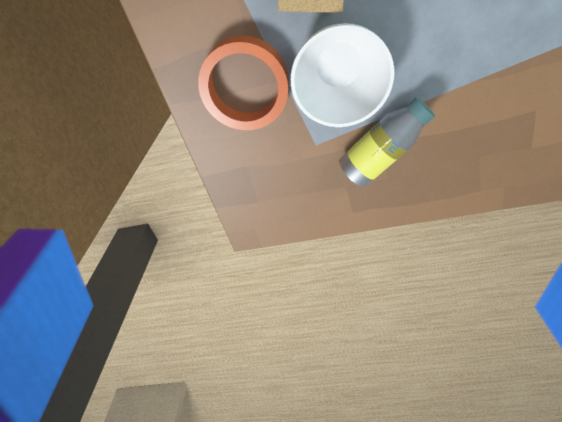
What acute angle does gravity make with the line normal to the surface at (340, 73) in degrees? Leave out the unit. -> 0
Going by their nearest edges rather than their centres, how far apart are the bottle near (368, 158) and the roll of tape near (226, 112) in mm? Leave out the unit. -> 93
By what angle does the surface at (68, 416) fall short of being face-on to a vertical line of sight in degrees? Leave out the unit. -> 90
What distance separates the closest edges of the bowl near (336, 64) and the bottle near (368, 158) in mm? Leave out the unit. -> 26
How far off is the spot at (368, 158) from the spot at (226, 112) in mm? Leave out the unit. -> 170
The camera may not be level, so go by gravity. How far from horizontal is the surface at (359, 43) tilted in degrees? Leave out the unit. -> 43
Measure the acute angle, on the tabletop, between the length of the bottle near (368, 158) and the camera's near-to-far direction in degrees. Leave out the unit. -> 35
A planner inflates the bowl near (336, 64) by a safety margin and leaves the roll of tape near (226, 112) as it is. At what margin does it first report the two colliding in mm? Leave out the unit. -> 9
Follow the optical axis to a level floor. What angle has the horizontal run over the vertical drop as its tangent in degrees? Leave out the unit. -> 39
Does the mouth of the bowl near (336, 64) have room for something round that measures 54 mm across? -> Yes
